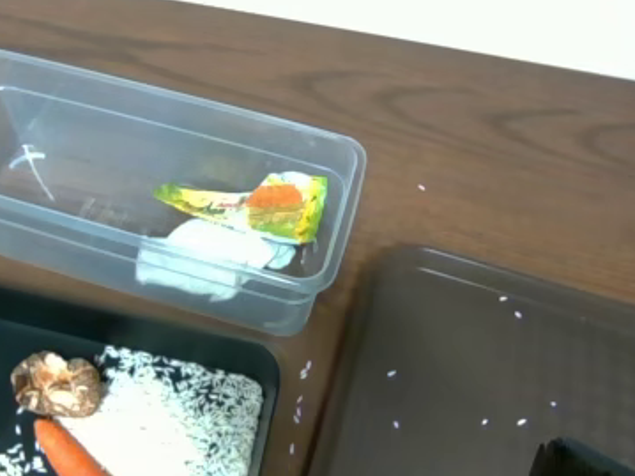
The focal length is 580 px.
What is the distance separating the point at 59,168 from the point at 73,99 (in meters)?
0.072

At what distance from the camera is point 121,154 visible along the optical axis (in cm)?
48.2

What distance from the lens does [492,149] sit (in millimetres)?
574

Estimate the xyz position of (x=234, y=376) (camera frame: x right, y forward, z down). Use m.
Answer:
(-0.061, 0.406, 0.099)

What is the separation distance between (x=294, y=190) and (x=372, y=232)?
10.5 cm

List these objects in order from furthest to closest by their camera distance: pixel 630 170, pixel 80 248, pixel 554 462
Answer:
1. pixel 630 170
2. pixel 80 248
3. pixel 554 462

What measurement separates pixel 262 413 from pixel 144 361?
93 mm

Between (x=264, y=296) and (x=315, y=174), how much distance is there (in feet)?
0.357

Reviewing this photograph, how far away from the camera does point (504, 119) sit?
600mm

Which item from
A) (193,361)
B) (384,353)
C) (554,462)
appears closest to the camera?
(554,462)

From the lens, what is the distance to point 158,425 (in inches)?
14.89

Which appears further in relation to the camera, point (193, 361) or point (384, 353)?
point (384, 353)

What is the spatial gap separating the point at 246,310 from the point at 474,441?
0.184m

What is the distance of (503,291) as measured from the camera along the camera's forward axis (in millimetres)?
478

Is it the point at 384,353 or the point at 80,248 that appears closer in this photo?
the point at 80,248

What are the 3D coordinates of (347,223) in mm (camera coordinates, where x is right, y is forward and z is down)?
(19, 388, -9)

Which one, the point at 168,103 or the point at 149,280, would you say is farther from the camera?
the point at 168,103

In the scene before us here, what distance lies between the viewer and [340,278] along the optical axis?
468 millimetres

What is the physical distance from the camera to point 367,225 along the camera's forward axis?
503mm

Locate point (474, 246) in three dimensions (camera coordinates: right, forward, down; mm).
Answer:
(133, 506, 8)

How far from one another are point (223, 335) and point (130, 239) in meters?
0.114

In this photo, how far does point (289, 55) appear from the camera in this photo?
2.024ft

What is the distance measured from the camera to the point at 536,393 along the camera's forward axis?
0.433 meters
